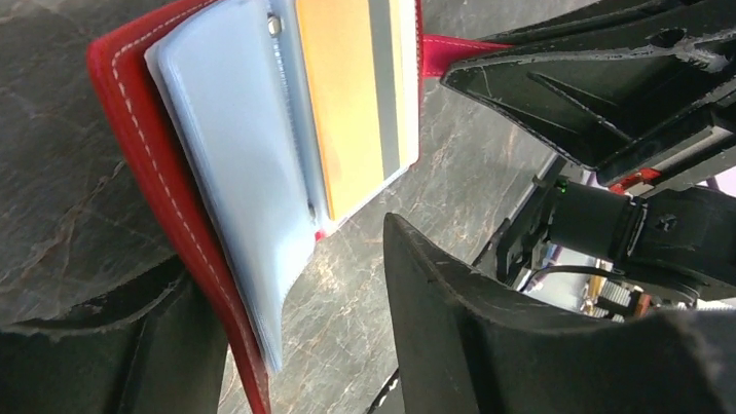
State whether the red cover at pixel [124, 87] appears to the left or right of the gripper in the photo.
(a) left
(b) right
(a)
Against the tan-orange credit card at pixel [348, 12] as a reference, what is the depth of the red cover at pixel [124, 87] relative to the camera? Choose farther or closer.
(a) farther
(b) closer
(b)
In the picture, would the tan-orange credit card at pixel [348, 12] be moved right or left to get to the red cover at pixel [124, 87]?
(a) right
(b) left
(b)
